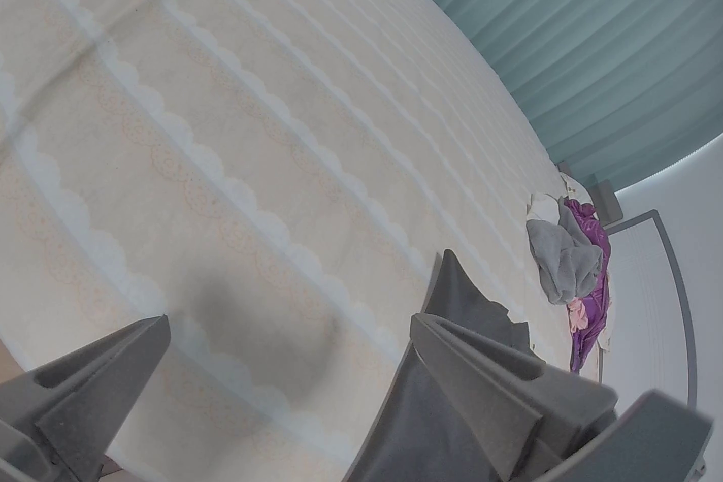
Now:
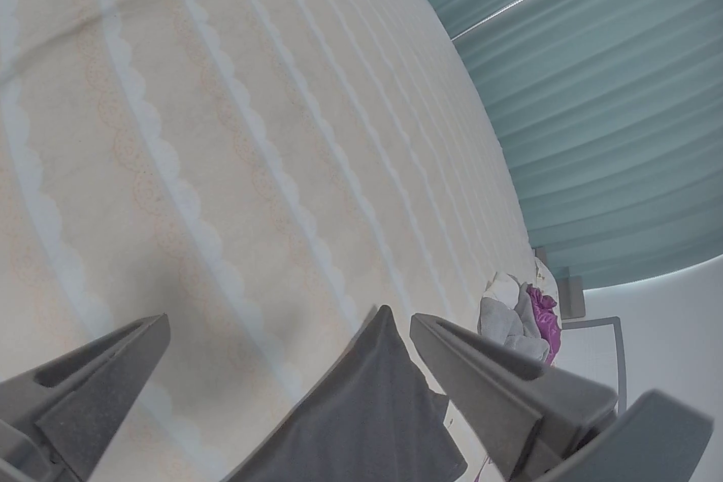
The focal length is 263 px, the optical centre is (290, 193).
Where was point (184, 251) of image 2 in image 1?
[255, 245]
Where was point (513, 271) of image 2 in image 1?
[545, 189]
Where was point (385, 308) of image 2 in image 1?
[448, 252]
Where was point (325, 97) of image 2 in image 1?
[330, 66]
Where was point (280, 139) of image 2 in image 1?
[305, 115]
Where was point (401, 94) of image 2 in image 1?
[394, 46]
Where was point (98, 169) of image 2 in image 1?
[145, 189]
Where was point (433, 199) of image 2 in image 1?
[455, 137]
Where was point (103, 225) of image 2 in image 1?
[168, 243]
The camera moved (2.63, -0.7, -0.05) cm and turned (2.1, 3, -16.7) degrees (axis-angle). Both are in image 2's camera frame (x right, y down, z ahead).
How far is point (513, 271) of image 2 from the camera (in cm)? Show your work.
Match in image 1: (545, 189)
Lens distortion: too large to triangulate
Depth by eye ≈ 62.0 cm
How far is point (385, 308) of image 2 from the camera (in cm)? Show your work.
Match in image 1: (448, 252)
Lens distortion: too large to triangulate
Depth by eye ≈ 22.8 cm
